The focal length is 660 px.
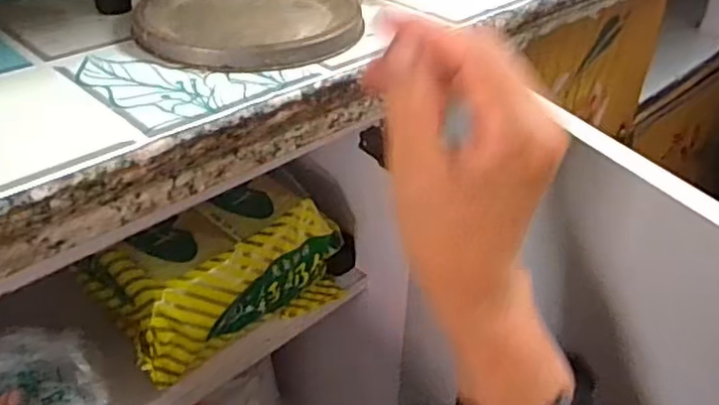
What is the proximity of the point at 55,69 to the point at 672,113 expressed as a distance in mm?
900

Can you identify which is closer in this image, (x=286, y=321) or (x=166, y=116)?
(x=166, y=116)

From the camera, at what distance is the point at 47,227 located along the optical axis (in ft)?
0.834

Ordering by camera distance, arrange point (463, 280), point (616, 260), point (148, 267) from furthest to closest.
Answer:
point (148, 267)
point (616, 260)
point (463, 280)

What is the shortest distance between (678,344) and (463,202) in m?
0.181

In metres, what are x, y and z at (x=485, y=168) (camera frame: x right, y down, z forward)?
(0.046, -0.013, 0.242)

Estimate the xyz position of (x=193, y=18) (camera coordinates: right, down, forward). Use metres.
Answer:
(-0.091, -0.101, 0.362)

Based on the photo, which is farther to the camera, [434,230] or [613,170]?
[613,170]

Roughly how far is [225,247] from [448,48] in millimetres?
335

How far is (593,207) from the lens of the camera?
37.2 cm

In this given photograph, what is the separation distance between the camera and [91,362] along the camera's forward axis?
524 millimetres

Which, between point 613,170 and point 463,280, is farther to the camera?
point 613,170

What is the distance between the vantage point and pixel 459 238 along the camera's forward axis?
25.5 cm

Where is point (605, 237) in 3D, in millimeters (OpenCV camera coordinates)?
(139, 20, 370)

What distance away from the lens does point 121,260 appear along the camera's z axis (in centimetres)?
53.1

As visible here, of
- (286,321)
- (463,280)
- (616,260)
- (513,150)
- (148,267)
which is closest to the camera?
(513,150)

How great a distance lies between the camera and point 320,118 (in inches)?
13.17

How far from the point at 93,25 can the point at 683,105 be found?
2.934 feet

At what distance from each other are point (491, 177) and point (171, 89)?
15.5 cm

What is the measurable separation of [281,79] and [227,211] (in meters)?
0.275

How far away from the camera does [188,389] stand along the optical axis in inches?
21.06

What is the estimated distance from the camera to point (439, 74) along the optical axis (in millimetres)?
247

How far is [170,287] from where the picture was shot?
49.4 cm
